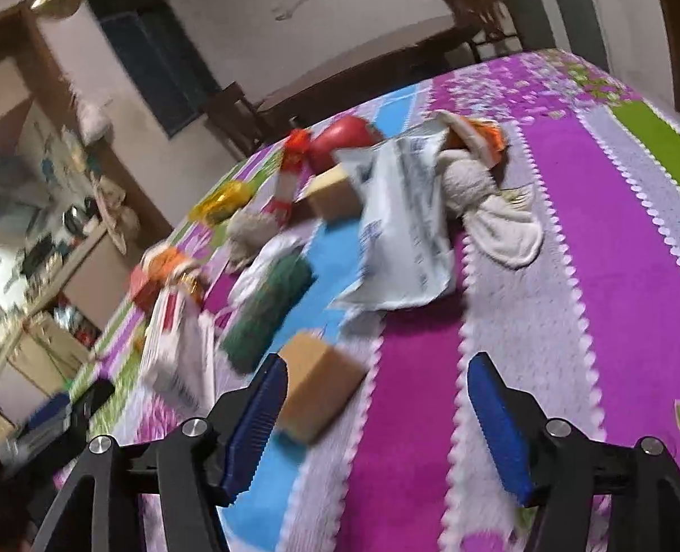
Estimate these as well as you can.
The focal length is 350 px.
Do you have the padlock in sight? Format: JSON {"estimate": false}
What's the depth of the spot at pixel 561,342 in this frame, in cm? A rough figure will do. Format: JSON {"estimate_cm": 14}
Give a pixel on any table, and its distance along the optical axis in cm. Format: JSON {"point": [631, 252], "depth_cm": 15}
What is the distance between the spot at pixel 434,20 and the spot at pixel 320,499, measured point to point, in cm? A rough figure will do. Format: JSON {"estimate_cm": 215}
